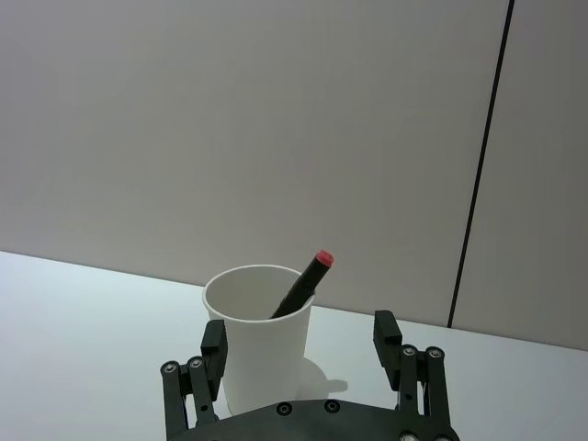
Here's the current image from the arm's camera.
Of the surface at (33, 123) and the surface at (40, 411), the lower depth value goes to the surface at (40, 411).
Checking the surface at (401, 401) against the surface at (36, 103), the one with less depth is the surface at (401, 401).
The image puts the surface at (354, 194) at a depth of 0.390 m.
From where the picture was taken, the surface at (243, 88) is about 0.384 m away.
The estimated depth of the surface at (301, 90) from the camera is 0.367 m.
